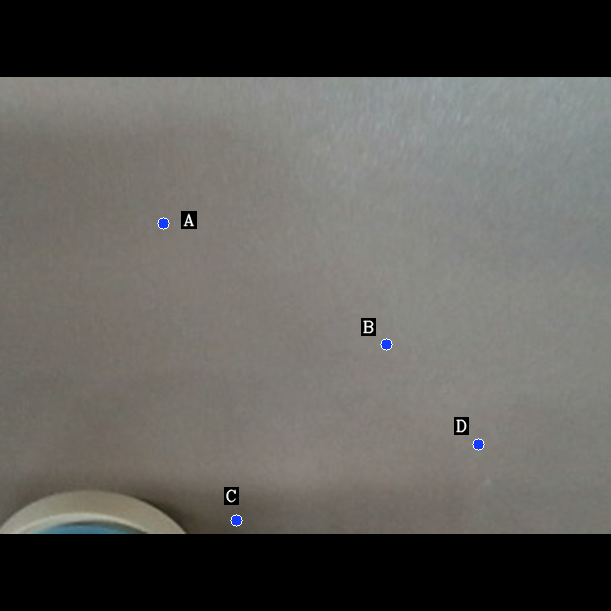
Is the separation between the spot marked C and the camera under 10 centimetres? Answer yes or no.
No.
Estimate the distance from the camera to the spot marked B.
20.6 centimetres.
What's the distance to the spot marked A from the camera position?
19.1 centimetres.
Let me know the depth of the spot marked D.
21.5 centimetres.
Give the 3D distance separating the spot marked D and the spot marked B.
3.8 centimetres.
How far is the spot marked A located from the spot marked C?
8.2 centimetres.
